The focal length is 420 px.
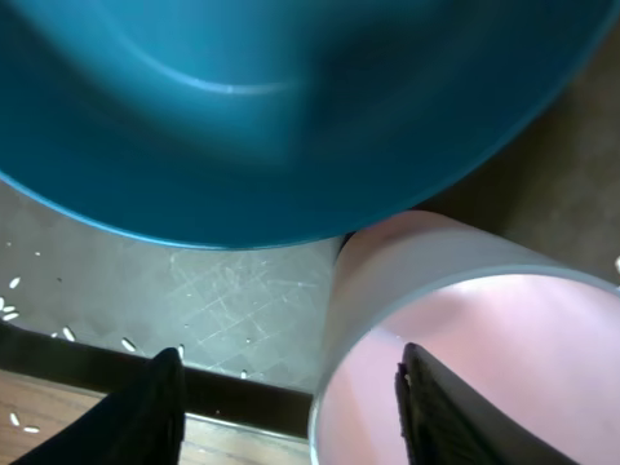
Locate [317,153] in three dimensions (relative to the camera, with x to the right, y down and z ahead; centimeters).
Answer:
(0.2, -2.7, 14.2)

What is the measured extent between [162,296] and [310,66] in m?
0.108

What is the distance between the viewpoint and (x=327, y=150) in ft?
0.465

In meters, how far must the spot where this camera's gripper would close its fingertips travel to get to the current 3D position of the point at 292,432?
0.100

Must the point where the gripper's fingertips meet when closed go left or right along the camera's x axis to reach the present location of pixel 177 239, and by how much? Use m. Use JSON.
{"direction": "left", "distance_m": 0.029}

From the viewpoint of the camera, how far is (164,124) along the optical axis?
145 mm

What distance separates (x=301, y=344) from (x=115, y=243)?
87 mm

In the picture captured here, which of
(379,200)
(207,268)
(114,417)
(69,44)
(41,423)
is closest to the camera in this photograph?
(114,417)

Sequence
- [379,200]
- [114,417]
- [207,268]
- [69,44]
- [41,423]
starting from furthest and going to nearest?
[41,423] → [207,268] → [69,44] → [379,200] → [114,417]

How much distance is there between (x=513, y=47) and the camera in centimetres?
11.7

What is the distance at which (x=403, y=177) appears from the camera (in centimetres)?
11.6

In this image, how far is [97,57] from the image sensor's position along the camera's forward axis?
0.453ft

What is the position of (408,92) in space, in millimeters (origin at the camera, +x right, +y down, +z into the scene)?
(32, -46, 138)

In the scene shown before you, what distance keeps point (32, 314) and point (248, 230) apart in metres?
0.124

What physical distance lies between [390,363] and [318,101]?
10.2cm

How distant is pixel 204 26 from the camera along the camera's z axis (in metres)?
0.141

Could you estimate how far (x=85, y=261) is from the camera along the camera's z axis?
0.548 ft

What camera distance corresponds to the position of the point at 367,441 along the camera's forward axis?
0.119 metres

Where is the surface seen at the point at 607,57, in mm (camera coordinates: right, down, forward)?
(101, -59, 147)

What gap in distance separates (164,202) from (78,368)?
10.2cm

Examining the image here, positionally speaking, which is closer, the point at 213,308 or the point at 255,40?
the point at 255,40

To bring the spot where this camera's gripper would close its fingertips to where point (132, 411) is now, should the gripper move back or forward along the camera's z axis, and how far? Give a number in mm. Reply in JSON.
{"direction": "back", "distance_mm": 30}

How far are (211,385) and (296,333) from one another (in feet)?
0.148

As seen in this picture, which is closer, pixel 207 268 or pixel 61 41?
pixel 61 41

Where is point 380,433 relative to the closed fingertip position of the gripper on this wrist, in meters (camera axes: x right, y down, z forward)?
(0.027, 0.026, 0.032)

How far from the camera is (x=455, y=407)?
0.221 feet
